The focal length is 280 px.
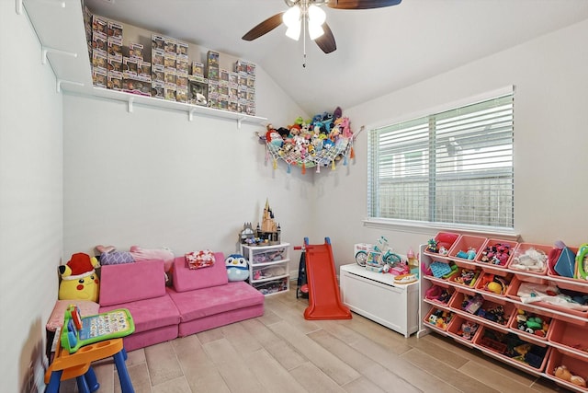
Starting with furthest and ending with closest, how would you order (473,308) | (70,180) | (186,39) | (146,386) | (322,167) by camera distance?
(322,167)
(186,39)
(70,180)
(473,308)
(146,386)

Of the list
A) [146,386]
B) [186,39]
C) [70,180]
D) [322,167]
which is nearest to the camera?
[146,386]

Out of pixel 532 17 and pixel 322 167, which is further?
pixel 322 167

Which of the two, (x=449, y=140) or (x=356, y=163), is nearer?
(x=449, y=140)

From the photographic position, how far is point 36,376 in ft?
5.80

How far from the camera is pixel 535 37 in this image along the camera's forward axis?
7.23ft

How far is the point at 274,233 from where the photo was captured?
380 cm

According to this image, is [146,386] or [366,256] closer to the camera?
[146,386]

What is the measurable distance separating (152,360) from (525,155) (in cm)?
345

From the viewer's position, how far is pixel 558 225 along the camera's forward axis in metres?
2.11

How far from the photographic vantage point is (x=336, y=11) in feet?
8.95

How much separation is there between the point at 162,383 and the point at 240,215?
2.15 m

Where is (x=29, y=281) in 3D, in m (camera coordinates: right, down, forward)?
(-1.56, 0.50, 1.65)

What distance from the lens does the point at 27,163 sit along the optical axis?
1644 millimetres

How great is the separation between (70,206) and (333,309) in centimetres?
290

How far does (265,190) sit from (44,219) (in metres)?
2.48

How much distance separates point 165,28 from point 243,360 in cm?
348

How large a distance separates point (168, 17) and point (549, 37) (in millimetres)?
3474

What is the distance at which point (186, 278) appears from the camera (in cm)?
311

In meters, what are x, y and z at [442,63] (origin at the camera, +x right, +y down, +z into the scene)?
(1.44, -1.29, 2.71)

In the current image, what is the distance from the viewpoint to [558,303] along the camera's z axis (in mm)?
1844

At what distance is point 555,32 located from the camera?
6.93ft

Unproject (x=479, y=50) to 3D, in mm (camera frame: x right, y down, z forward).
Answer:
(1628, -1285, 2457)
